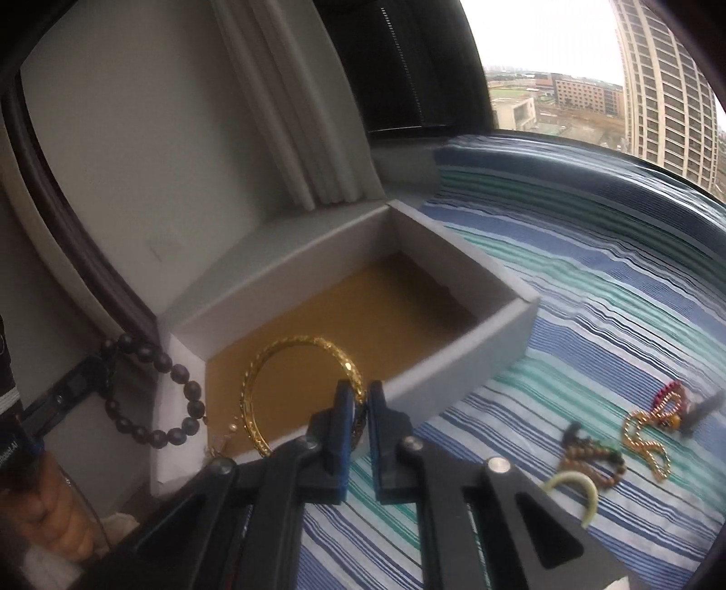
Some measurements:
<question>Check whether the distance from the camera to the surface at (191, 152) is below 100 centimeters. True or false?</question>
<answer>true</answer>
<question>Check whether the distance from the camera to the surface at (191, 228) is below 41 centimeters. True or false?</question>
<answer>false</answer>
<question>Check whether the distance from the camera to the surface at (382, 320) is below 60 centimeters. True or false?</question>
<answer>true</answer>
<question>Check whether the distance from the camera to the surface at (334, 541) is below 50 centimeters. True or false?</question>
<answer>true</answer>
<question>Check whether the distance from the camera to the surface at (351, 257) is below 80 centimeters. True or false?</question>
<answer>true</answer>
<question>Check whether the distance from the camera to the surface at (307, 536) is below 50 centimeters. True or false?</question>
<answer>true</answer>
